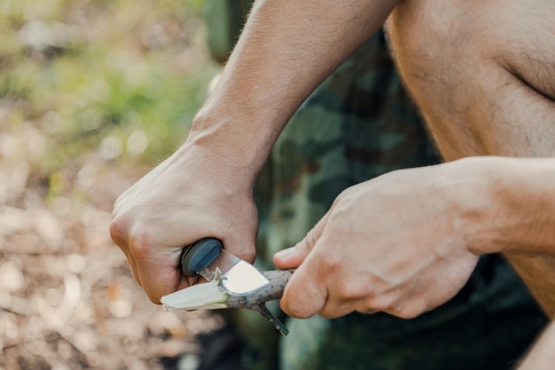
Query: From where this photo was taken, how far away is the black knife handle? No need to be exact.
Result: 730 millimeters
